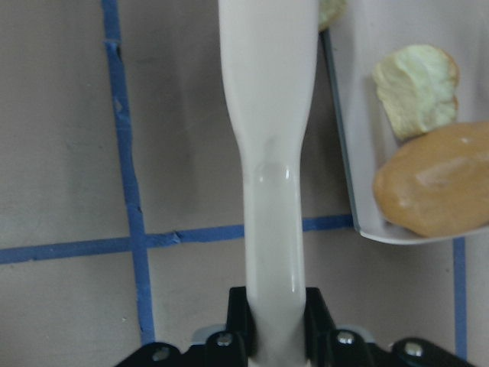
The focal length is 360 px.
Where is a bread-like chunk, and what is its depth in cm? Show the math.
Position in the image: (416, 78)
Endpoints: (404, 47), (435, 128)
Apparent size = sqrt((435 - 404)^2 + (128 - 47)^2) = 87 px
Real size: about 5.4 cm
Distance from the camera = focal length * real size / apparent size = 360 * 5.4 / 87 = 22.3 cm
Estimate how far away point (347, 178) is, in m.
0.263
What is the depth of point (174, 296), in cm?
25.9
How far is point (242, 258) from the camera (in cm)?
26.1
